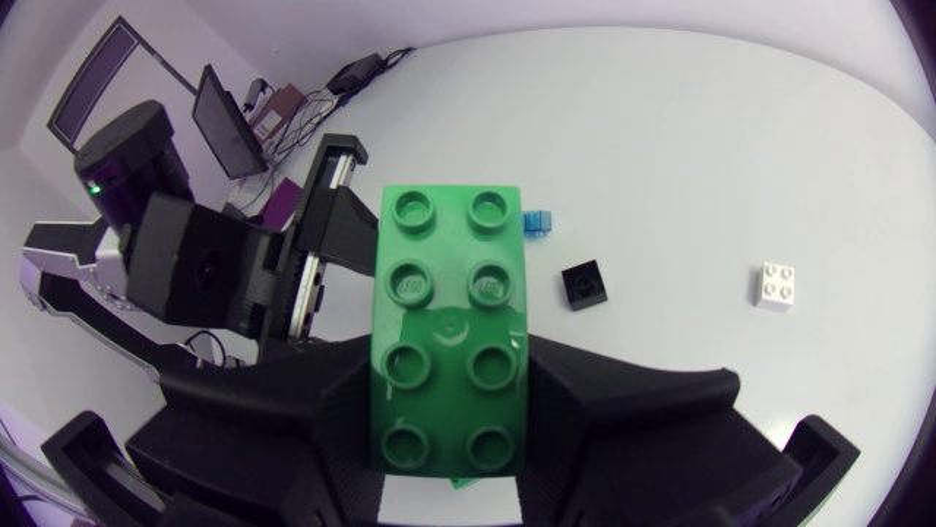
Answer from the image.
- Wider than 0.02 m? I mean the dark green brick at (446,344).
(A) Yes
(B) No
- A
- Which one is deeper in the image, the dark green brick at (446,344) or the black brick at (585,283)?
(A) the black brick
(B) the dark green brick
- A
